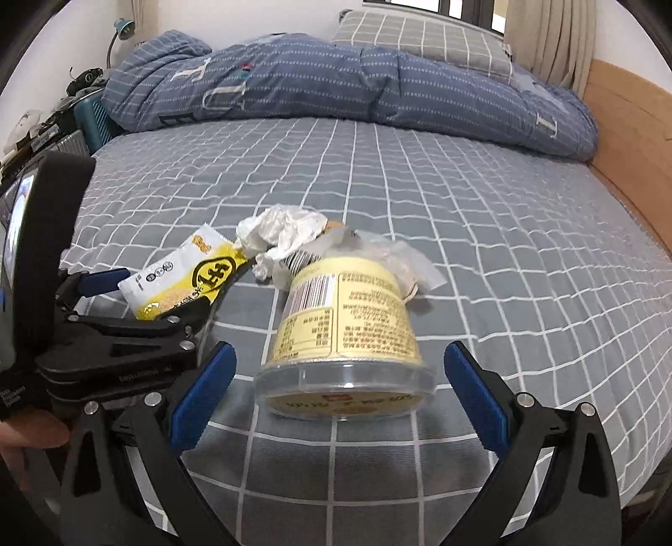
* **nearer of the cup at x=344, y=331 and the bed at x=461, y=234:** cup
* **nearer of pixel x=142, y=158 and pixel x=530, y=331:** pixel x=530, y=331
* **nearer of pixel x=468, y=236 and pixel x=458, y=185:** pixel x=468, y=236
